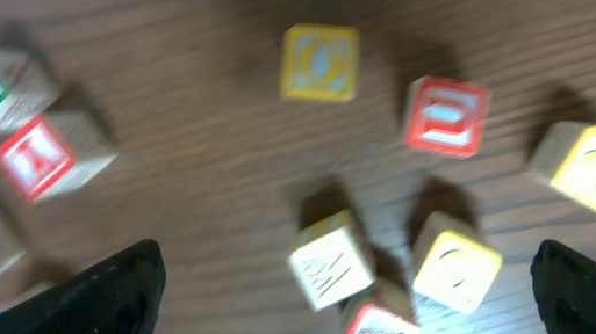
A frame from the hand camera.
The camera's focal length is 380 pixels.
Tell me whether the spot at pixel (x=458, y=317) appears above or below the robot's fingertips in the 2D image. below
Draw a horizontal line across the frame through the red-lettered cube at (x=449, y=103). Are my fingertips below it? yes
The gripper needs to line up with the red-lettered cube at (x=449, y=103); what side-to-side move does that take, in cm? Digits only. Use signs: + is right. +4.6
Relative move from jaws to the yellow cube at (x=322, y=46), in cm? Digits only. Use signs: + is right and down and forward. [-0.9, -3.2, +9.3]
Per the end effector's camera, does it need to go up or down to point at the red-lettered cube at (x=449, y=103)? up
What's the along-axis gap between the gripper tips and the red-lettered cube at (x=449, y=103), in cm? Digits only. 8.1
